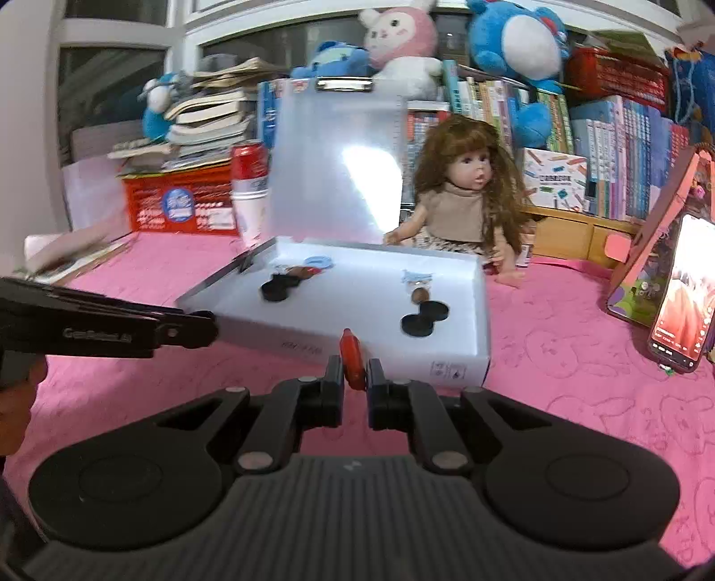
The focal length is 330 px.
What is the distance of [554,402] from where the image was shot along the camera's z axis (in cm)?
22.7

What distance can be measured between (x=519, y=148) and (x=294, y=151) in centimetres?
38.1

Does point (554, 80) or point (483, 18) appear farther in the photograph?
point (554, 80)

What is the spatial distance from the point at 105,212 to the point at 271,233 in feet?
1.561

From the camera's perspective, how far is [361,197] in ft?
1.698

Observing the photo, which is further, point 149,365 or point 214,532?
point 149,365

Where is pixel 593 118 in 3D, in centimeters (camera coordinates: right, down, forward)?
(44.2, -30.6, 43.7)

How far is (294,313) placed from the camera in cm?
35.5

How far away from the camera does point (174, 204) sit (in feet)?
2.135

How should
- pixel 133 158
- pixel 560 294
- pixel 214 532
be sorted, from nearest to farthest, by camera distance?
1. pixel 214 532
2. pixel 560 294
3. pixel 133 158

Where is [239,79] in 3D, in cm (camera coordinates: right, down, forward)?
(-21.3, -38.4, 51.2)

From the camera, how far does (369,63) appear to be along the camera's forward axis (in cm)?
57.5

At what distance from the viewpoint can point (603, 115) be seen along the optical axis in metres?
0.408

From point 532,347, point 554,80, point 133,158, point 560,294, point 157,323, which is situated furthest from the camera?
point 133,158

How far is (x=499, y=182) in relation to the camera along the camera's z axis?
42.9cm

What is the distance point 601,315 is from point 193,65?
3.655 feet

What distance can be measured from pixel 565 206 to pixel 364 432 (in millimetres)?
497

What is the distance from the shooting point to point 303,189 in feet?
1.743

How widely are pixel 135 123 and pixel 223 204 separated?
0.403 m

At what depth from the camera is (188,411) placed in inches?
2.82

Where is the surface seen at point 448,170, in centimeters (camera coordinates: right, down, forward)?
(13.2, -15.8, 43.0)

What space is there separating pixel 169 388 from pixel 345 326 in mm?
179

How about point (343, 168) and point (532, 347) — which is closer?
point (532, 347)
